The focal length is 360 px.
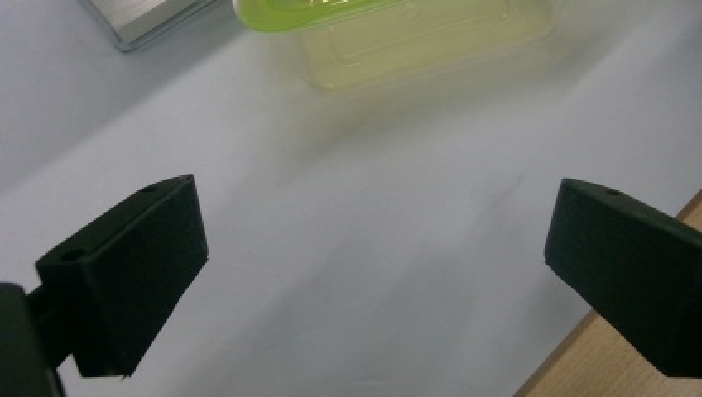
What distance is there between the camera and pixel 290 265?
13.5cm

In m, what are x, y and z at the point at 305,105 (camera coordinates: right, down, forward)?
(-0.022, -0.045, 0.171)

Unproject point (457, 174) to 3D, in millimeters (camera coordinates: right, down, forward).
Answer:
(42, -10, 143)

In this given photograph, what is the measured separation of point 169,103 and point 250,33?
6.0cm

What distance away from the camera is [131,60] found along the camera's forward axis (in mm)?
206

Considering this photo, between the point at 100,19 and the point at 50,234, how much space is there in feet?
0.44

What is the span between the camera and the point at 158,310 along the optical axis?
7.4 cm

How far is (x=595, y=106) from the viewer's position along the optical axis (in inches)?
5.85

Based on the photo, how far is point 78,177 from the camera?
6.71 inches

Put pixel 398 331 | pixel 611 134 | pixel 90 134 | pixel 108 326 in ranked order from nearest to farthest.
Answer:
pixel 108 326
pixel 398 331
pixel 611 134
pixel 90 134

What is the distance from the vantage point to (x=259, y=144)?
0.16 metres

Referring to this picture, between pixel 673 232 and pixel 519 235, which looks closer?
pixel 673 232

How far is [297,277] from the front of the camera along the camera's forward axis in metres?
0.13

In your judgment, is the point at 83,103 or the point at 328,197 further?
the point at 83,103

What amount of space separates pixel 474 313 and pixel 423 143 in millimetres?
71

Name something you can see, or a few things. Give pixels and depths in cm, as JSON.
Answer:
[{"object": "container", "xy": [414, 32], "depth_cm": 18.3}]

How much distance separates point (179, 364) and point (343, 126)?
113mm

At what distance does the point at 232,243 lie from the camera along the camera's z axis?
0.14 m
